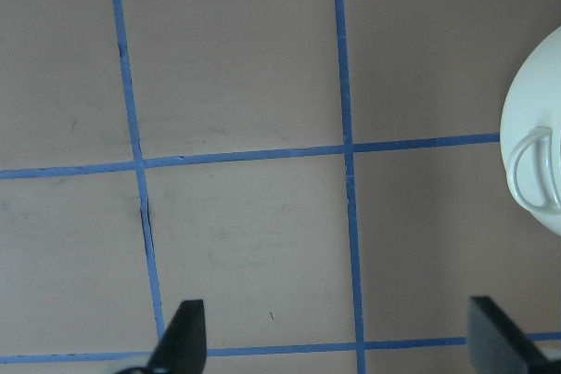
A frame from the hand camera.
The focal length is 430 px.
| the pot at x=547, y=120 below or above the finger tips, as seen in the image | Above. |
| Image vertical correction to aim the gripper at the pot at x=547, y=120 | Up. |
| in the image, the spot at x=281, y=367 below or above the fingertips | Below. |
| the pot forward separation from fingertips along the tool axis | 20.0 cm. |
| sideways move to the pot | Right: 19.2 cm. |
